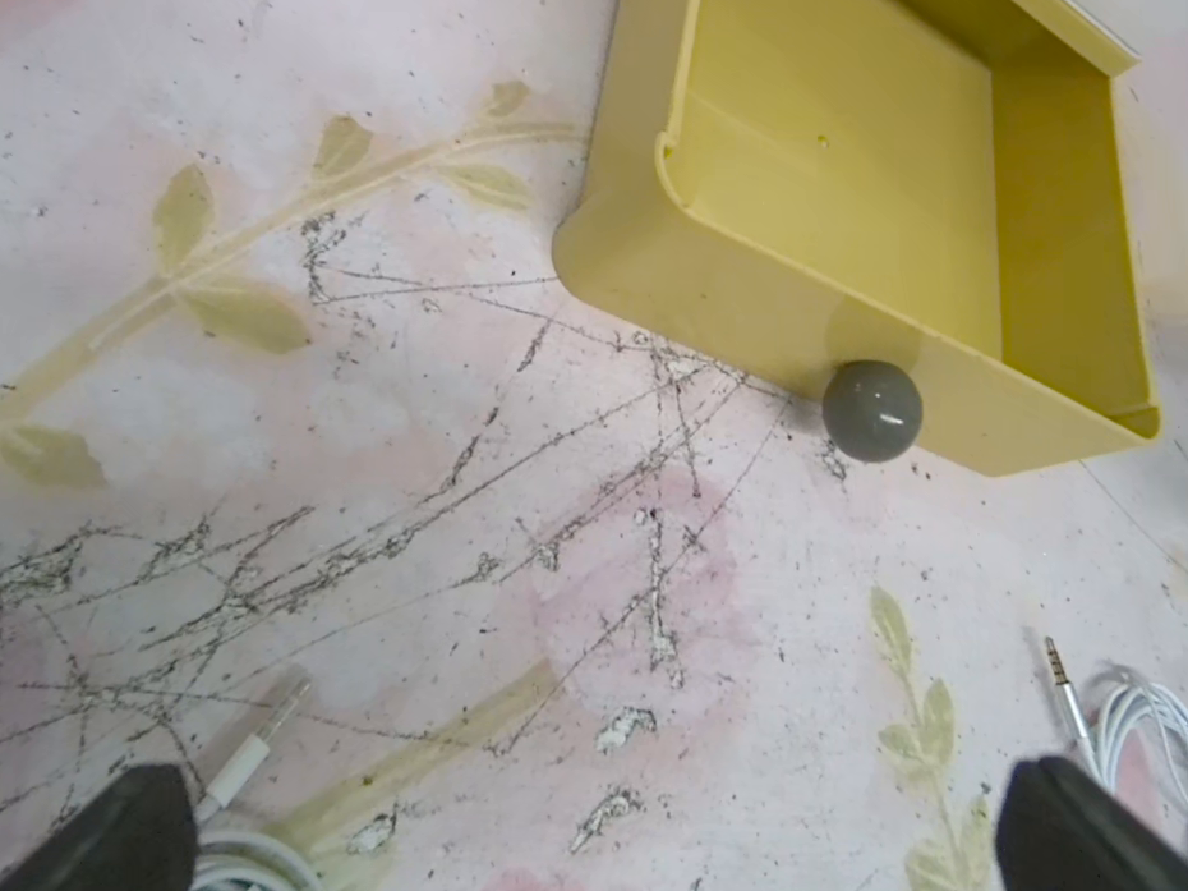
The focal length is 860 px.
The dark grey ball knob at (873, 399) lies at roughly 25 cm from the camera.
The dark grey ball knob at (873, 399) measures 3 cm across.
